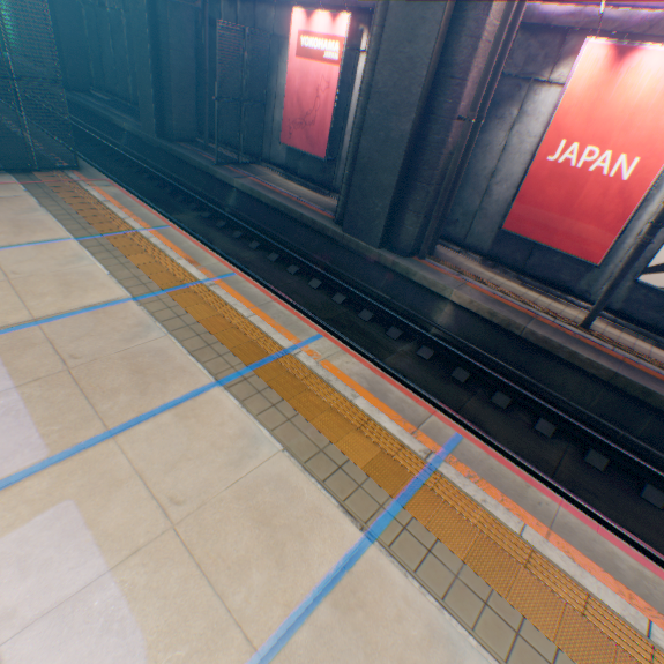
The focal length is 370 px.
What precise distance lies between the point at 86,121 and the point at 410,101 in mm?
22845

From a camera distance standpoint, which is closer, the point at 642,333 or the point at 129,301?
the point at 129,301

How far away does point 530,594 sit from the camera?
4076 millimetres

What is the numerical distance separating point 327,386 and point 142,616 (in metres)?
3.65

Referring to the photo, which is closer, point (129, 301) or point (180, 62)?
point (129, 301)

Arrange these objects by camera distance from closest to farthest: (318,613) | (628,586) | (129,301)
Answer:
(318,613) < (628,586) < (129,301)

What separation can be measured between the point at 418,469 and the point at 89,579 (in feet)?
12.7

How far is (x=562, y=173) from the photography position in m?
9.45

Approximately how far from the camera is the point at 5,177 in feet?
34.7

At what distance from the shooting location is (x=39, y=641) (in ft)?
9.68

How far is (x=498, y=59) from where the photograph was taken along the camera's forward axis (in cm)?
893

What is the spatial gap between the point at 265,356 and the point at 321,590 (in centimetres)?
363

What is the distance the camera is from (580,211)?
9.47 m

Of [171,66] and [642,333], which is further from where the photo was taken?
[171,66]

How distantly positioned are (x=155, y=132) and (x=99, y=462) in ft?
61.4

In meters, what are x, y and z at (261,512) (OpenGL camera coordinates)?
(-0.81, -2.05, -4.17)

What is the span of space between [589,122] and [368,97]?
5.48 m

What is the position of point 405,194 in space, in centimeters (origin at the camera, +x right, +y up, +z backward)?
(209, 392, -1062)

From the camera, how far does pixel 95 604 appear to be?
3213 millimetres

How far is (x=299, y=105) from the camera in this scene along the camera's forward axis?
1413 centimetres

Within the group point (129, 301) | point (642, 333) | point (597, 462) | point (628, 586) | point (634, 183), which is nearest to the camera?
point (628, 586)

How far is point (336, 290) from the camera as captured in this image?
11.4 metres

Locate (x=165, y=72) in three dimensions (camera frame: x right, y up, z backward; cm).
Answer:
(-751, 1169, -1639)
